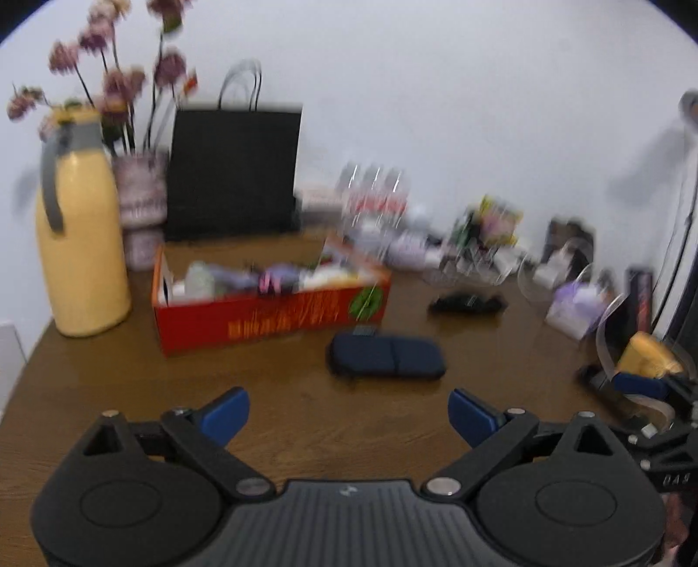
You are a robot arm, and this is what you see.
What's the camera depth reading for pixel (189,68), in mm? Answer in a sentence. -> The camera is separated from pixel (189,68) by 466 mm.
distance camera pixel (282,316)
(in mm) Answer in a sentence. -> From the lens, pixel (282,316) is about 400 mm away.
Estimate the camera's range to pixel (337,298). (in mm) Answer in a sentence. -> In camera coordinates, pixel (337,298) has a depth of 429 mm.
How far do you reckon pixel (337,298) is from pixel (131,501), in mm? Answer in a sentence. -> The vector from pixel (337,298) to pixel (131,501) has a length of 388 mm.
